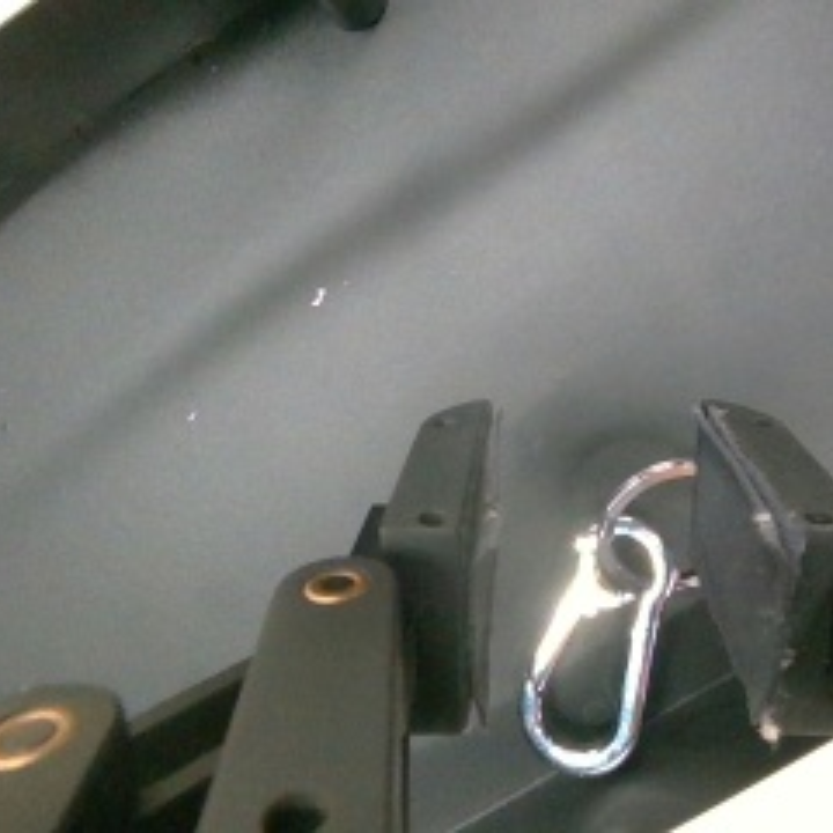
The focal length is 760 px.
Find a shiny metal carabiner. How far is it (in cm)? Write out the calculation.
Position in the image: (591, 598)
Opposite edges: (566, 768), (645, 469)
Size in pixels = √((645 − 566)² + (768 − 469)²) = 309 px
Actual size ≈ 5.7 cm
Depth = focal length × actual size / size in pixels = 760 × 5.7 / 309 = 14.0 cm
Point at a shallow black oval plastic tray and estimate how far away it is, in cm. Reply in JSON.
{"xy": [223, 230], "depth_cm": 13.9}
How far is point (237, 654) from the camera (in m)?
0.15
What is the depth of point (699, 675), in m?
0.14
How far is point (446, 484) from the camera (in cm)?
8.5
